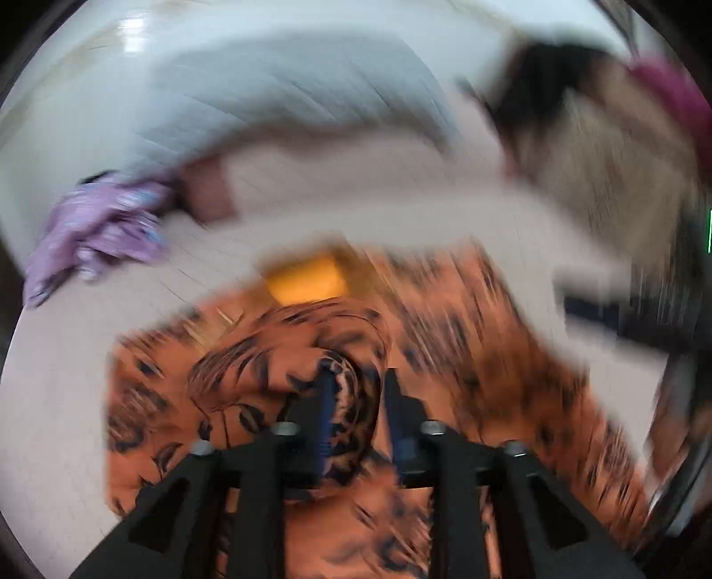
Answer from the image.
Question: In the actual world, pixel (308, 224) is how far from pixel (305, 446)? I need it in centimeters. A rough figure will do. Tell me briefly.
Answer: They're about 40 cm apart.

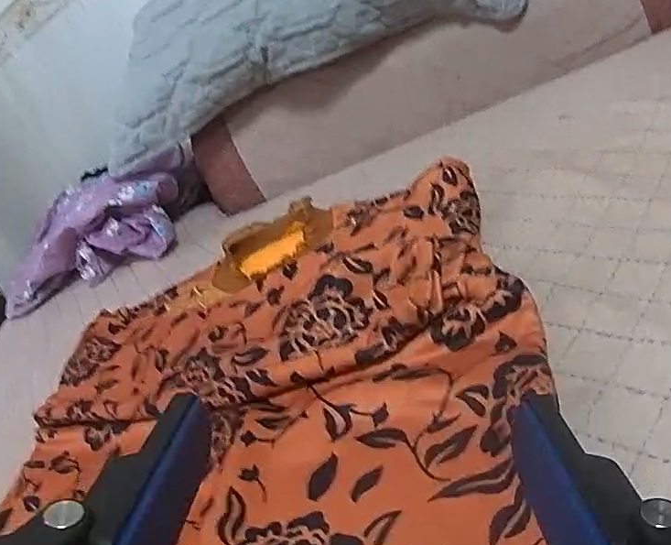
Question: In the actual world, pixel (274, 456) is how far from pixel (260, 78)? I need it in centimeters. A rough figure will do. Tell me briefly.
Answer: They're about 56 cm apart.

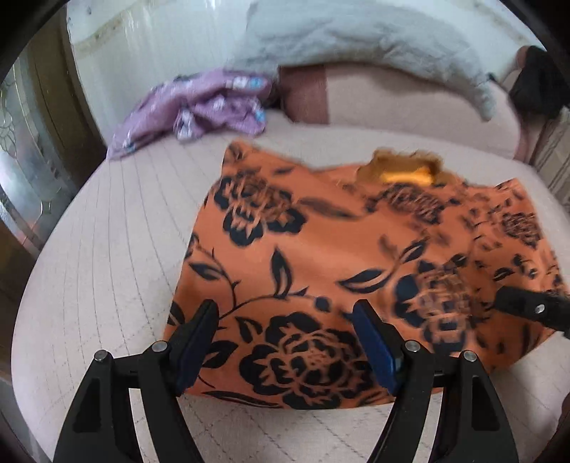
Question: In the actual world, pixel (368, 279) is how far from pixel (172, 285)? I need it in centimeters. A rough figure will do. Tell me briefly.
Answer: They're about 17 cm apart.

